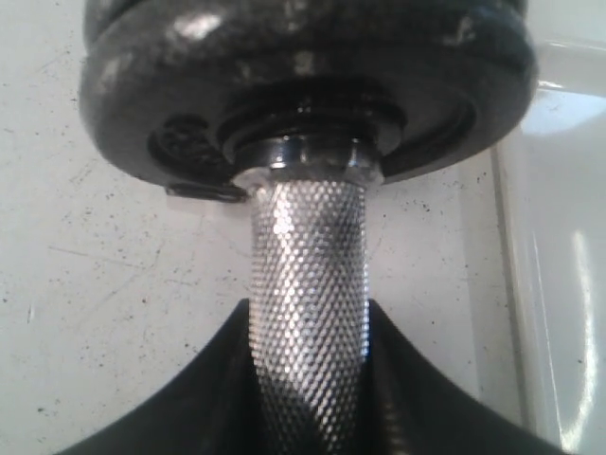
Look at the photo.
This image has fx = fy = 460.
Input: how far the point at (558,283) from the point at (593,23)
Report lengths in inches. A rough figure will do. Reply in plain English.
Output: About 4 inches apart.
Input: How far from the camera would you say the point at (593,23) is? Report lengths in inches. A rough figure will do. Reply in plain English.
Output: Close to 8 inches.
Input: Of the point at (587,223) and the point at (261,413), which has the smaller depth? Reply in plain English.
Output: The point at (261,413) is the nearer one.
